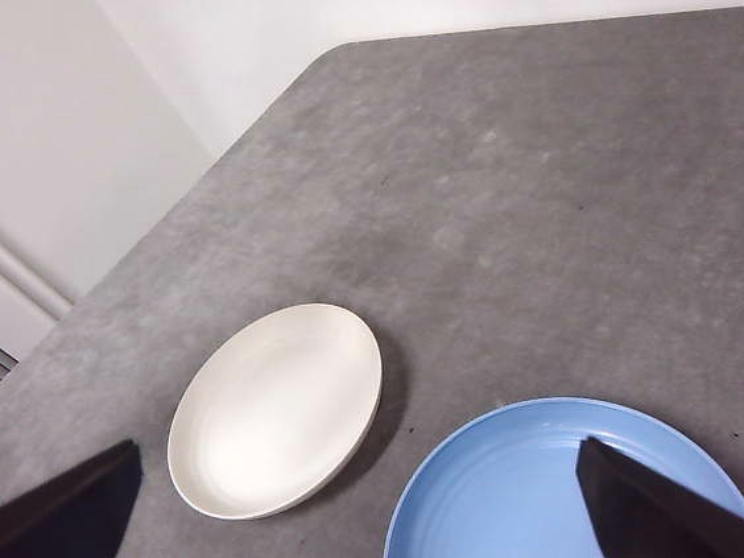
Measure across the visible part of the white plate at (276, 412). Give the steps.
Physical size ≈ 19.4 cm
Edges: (187, 501), (364, 324)
Size in the image = √((364 − 187)² + (501 − 324)²) = 250 px
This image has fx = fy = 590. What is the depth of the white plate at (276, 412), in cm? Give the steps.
Distance from the camera = focal length × physical size ÷ size in the image = 590 × 19.4 ÷ 250 = 45.8 cm
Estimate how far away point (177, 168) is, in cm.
136.0
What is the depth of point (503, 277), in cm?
49.1
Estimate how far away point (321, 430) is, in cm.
46.3
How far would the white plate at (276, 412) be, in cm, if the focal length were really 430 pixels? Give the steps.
Distance from the camera = focal length × physical size ÷ size in the image = 430 × 19.4 ÷ 250 = 33.4 cm
